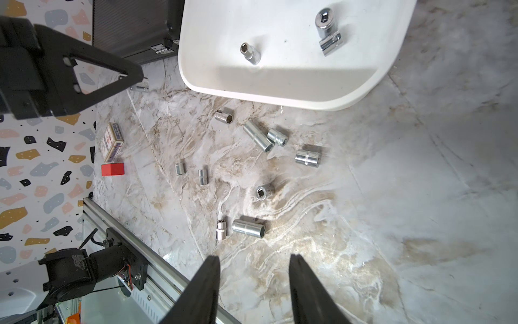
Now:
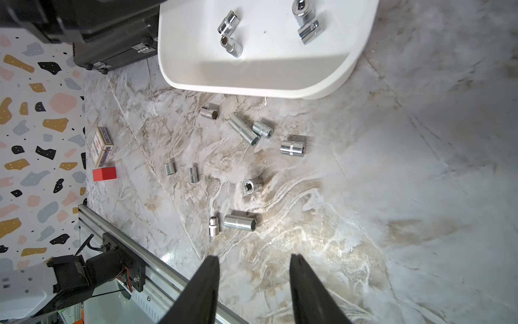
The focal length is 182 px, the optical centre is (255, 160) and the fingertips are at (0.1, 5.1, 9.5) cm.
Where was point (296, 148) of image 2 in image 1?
[312, 158]
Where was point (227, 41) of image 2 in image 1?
[246, 49]
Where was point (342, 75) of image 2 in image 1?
[365, 92]
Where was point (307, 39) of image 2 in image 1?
[328, 51]
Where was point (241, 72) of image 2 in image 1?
[258, 79]
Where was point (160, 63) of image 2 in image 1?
[180, 65]
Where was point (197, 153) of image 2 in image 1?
[208, 155]
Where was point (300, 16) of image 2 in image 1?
[322, 29]
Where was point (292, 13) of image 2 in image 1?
[315, 25]
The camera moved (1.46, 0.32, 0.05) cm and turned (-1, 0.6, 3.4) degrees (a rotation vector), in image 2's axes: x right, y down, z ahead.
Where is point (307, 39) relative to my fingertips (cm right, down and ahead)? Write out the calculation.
Match in image 1: (328, 51)
Lens distortion: small
With the camera's turn undone = (328, 51) rotated by (1, -0.6, -3.4) degrees = (320, 43)
Parallax in x = 320 - 307 = 13 px
Pixels from centre = 320 - 255 = 65 px
Depth = (focal length * move right - pixels from centre * move ahead) / parallax = (182 * 1.46 - 65 * 0.05) / 13 = (265.72 - 3.25) / 13 = 262.47 / 13 = 20.2 cm
Right of the camera ~ 5.8 cm
Down from the camera ~ -12.6 cm
Offset = (right, down, depth) - fingertips = (5.8, -12.6, 20.2) - (0.1, 5.1, 9.5) = (5.7, -17.7, 10.7) cm
Between the fingers? no
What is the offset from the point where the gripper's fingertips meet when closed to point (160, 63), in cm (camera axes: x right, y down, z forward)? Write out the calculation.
Match in image 1: (180, 65)
Lens distortion: small
With the camera's turn undone = (180, 65) rotated by (1, -0.6, -3.4) degrees = (171, 65)
Parallax in x = 171 - 160 = 11 px
Pixels from centre = 171 - 255 = -84 px
Depth = (focal length * move right - pixels from centre * move ahead) / parallax = (182 * 1.46 - (-84) * 0.05) / 11 = (265.72 - (-4.2)) / 11 = 269.92 / 11 = 24.5 cm
Right of the camera ~ -12.8 cm
Down from the camera ~ -12.3 cm
Offset = (right, down, depth) - fingertips = (-12.8, -12.3, 24.5) - (0.1, 5.1, 9.5) = (-12.9, -17.4, 15.0) cm
Between the fingers? no
